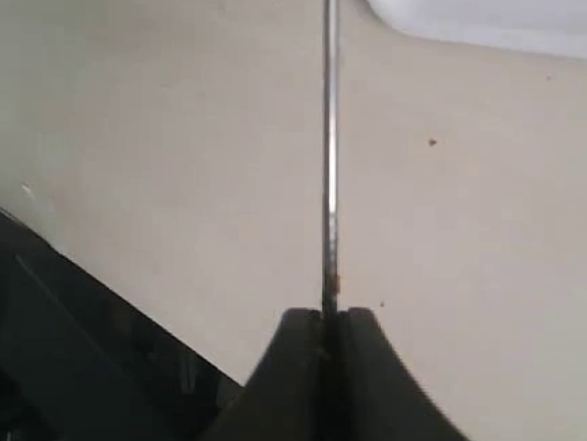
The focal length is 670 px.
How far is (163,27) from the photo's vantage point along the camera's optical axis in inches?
13.68

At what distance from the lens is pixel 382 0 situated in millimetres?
251

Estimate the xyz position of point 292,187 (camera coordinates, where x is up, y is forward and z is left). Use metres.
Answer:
(0.015, 0.316, 0.000)

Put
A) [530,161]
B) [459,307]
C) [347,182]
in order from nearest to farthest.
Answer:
[530,161] → [459,307] → [347,182]

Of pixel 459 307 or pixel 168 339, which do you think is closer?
pixel 459 307

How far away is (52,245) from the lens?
470mm

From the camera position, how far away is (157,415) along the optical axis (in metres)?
0.486

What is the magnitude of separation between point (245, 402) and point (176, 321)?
319 mm

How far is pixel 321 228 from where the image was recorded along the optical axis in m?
0.309

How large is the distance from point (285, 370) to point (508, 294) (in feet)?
0.599

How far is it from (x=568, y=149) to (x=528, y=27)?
4.4cm

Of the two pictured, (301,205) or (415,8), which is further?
(301,205)

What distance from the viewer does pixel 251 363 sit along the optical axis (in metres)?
0.364

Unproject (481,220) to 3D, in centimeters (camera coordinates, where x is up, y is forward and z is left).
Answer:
(0.0, 25.6, -7.2)

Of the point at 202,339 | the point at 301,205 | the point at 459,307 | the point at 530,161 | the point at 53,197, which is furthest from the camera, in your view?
the point at 53,197

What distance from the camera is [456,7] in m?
0.238

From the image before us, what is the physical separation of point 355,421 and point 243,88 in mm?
254

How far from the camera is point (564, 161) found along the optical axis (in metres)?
0.230

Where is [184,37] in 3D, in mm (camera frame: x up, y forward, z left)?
(93, 338, 55)

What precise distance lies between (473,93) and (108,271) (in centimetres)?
27.3

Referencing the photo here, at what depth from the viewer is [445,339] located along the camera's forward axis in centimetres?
28.0

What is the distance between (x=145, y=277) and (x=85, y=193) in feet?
0.230

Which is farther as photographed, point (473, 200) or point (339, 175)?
point (339, 175)
